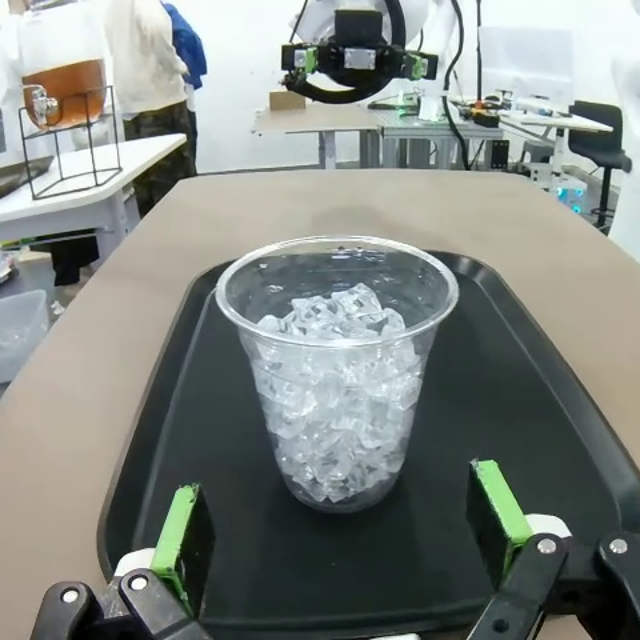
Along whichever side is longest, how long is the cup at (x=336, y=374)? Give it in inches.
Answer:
Best guess, 4.4 inches.
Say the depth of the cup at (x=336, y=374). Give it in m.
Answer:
Somewhere near 0.166 meters.
